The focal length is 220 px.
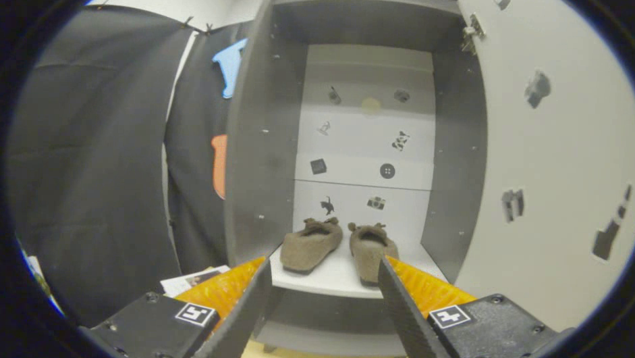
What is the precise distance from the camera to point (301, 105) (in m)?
0.538

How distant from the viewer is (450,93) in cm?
37.5

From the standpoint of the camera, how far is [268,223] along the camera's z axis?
0.414 metres

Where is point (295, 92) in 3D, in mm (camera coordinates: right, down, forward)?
(-53, -238, 491)

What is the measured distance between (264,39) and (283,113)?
0.184 m

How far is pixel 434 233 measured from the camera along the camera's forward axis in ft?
1.391

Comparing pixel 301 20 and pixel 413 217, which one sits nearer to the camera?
pixel 301 20

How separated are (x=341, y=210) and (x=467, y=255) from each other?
33.6cm

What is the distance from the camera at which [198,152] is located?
2.774 feet

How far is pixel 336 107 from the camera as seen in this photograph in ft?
1.745

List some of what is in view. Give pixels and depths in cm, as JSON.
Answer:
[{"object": "white back panel", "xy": [366, 133], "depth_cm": 52.3}]

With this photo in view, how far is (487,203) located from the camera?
23.2 centimetres

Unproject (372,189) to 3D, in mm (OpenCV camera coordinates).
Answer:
(135, 29, 530)

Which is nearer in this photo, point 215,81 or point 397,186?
point 397,186

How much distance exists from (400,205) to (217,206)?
2.282 ft

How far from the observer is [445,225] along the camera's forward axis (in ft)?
1.219

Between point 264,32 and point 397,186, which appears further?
point 397,186

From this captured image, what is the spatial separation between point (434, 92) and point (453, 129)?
0.186 metres
